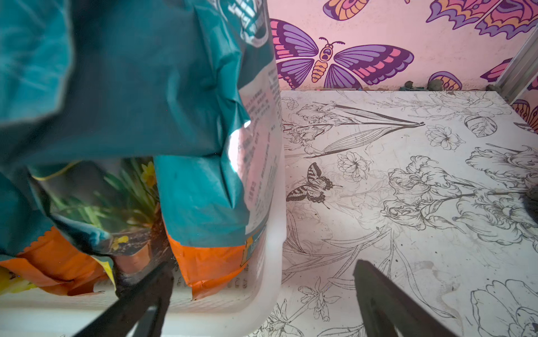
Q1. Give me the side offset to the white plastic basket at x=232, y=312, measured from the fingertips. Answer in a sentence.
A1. With respect to the gripper tips, the lateral displacement of the white plastic basket at x=232, y=312 is 2 centimeters left.

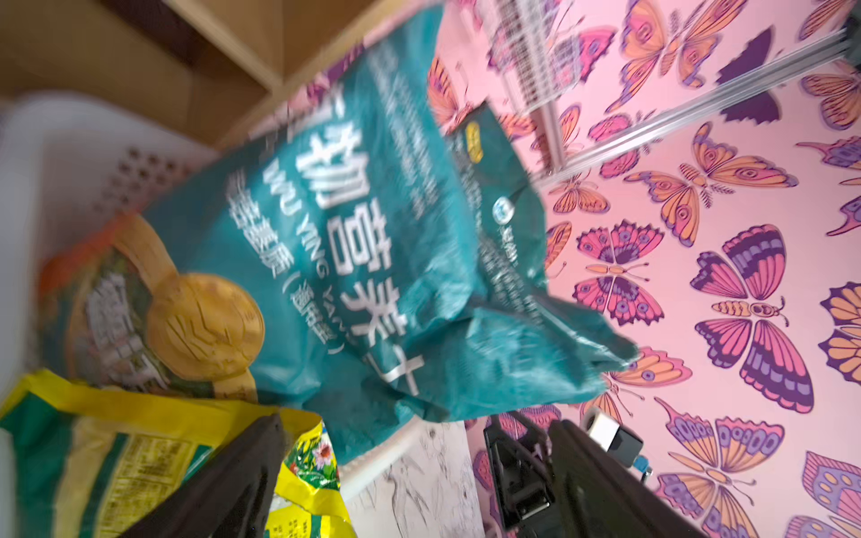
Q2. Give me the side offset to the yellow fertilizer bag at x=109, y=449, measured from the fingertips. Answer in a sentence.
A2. With respect to the gripper tips, the lateral displacement of the yellow fertilizer bag at x=109, y=449 is 13 centimeters left.

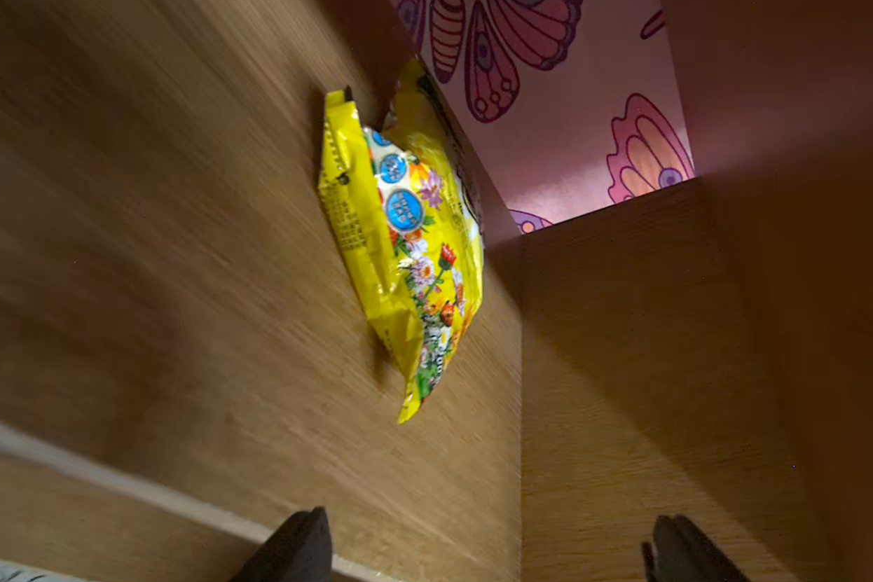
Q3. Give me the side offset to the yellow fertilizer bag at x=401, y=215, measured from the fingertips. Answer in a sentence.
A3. With respect to the gripper tips, the lateral displacement of the yellow fertilizer bag at x=401, y=215 is 3 centimeters left.

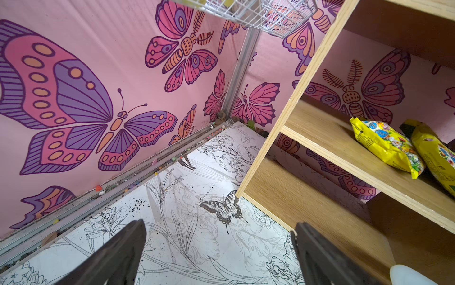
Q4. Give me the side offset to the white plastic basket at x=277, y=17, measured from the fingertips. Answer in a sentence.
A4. With respect to the gripper tips, the lateral displacement of the white plastic basket at x=277, y=17 is 8 centimeters right.

